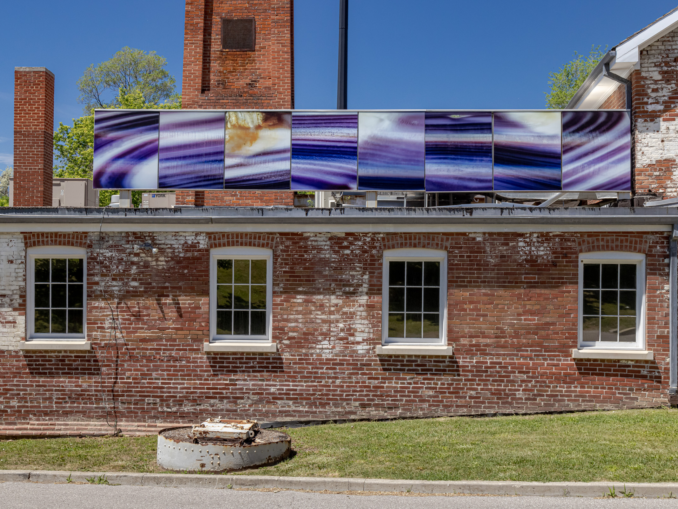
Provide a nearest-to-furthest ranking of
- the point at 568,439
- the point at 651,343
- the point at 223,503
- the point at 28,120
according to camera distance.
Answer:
the point at 223,503, the point at 568,439, the point at 651,343, the point at 28,120

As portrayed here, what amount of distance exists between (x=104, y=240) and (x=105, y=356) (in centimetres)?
212

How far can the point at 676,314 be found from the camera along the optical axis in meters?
9.84

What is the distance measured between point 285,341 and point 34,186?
8.08 metres

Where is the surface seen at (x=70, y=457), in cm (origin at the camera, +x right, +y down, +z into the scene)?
(-402, 305, 866)

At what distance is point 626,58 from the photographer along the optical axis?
38.3ft

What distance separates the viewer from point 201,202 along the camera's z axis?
47.2 ft

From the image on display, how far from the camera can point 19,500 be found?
690cm

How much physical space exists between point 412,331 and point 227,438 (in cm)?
396

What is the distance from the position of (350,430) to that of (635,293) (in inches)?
217

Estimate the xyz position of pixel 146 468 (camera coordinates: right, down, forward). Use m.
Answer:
(-2.62, 2.92, 7.89)

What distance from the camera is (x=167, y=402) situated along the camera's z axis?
34.5 ft

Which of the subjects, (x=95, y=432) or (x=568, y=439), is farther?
(x=95, y=432)

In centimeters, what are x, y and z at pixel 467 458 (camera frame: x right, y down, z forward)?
(173, 274, 777)

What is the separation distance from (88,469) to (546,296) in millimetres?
7772

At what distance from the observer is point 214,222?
10.3 m

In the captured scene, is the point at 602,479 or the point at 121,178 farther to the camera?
the point at 121,178

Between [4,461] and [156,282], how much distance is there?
143 inches

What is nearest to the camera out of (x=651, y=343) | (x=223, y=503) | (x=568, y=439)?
(x=223, y=503)

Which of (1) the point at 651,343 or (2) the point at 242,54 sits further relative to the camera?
(2) the point at 242,54

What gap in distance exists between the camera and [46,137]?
14.1 meters

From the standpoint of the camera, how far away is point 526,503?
6.45 m

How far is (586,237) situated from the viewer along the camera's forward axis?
10.0 m
